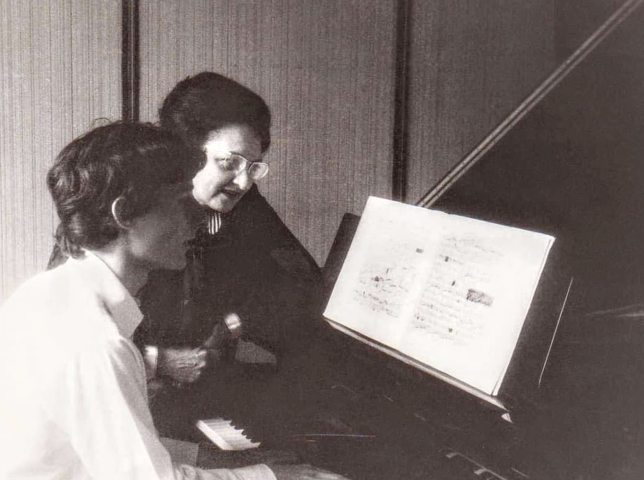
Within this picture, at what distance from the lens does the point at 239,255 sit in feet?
5.79

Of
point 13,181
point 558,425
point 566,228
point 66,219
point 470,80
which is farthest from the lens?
point 470,80

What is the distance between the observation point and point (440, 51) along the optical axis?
2321mm

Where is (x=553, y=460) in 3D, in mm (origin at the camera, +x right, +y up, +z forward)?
(310, -296, 878)

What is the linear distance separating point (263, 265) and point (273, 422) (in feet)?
2.06

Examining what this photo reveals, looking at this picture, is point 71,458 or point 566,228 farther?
point 566,228

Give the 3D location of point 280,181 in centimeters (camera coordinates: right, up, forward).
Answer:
(-14, 19, 213)

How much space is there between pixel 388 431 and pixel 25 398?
22.9 inches

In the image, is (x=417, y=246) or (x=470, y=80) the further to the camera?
(x=470, y=80)

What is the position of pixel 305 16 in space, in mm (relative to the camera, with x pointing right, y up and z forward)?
(-53, 728, 2122)

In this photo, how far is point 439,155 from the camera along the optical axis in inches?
94.1

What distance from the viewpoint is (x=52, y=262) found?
140 centimetres

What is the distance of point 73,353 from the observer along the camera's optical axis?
881 mm

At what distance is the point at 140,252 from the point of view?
3.53 ft

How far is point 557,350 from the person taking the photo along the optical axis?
41.3 inches

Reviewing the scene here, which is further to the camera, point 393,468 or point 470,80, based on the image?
point 470,80

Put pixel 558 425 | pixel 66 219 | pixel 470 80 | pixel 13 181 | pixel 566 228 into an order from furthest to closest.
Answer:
pixel 470 80, pixel 13 181, pixel 566 228, pixel 66 219, pixel 558 425

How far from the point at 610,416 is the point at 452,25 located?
5.79 ft

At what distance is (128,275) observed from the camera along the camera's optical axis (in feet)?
3.51

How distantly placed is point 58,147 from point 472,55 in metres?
1.45

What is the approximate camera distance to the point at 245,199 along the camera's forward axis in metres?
1.83

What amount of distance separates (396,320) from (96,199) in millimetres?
555

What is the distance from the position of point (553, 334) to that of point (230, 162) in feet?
3.49
